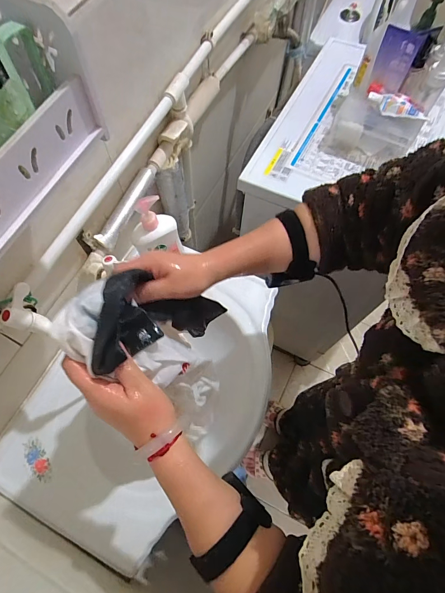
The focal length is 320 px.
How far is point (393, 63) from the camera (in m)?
0.643
